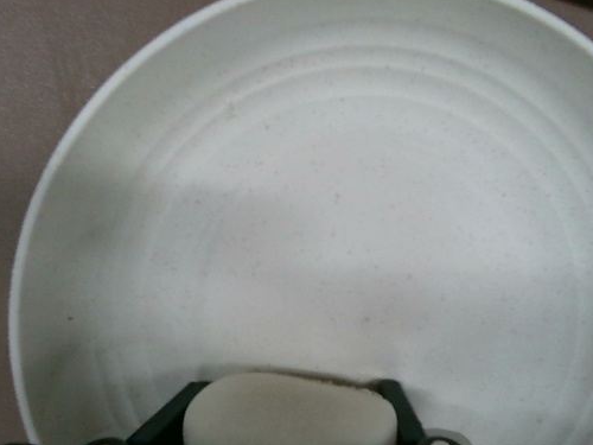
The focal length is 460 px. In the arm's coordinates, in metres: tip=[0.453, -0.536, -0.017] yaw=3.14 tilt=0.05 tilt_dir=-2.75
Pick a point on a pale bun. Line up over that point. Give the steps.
Pale bun: pixel (288, 436)
Spot straight below the gripper: (292, 418)
Gap right in the image ≈ 0.000 m
Gap up in the image ≈ 0.016 m (measured in the arm's xy plane; from this camera angle, the point appears below the landing spot)
Image right, in the arm's axes = (cos(yaw), sin(yaw)) = (cos(3.14), sin(3.14)) = (-1.000, 0.002)
Image up, in the arm's axes = (-sin(yaw), cos(yaw)) = (-0.002, -1.000)
Move = gap right × image right + gap up × image up = 0.000 × (-1.000, 0.002) + 0.016 × (-0.002, -1.000) = (0.000, -0.016) m
New position = tip + move = (0.453, -0.536) + (0.000, -0.016) = (0.453, -0.552) m
Length of the move = √(0.000² + (-0.016)²) = 0.016 m
Already lined up (within 0.02 m)? 0.016 < 0.02, so yes
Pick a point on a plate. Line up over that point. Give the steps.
Plate: pixel (354, 192)
Spot straight below the gripper: (292, 418)
Gap right in the image ≈ 0.021 m
Gap up in the image ≈ 0.079 m
Image right, in the arm's axes = (cos(yaw), sin(yaw)) = (cos(3.14), sin(3.14)) = (-1.000, 0.002)
Image up, in the arm's axes = (-sin(yaw), cos(yaw)) = (-0.002, -1.000)
Move = gap right × image right + gap up × image up = 0.021 × (-1.000, 0.002) + 0.079 × (-0.002, -1.000) = (-0.021, -0.079) m
New position = tip + move = (0.453, -0.536) + (-0.021, -0.079) = (0.432, -0.615) m
Length of the move = √((-0.021)² + (-0.079)²) = 0.082 m
Already lined up (within 0.02 m)? 0.082 ≥ 0.02, so no
